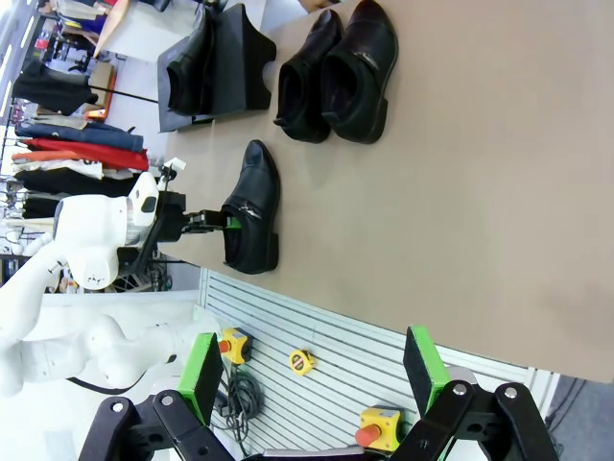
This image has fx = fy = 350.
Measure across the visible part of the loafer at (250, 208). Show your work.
True span ≈ 26.9 cm
Opposite edges: (249, 273), (253, 140)
Span in pixels = sqrt((253 - 249)^2 + (273 - 140)^2) = 133 px
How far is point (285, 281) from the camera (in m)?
0.671
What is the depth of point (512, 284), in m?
0.392
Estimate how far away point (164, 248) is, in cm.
104.5
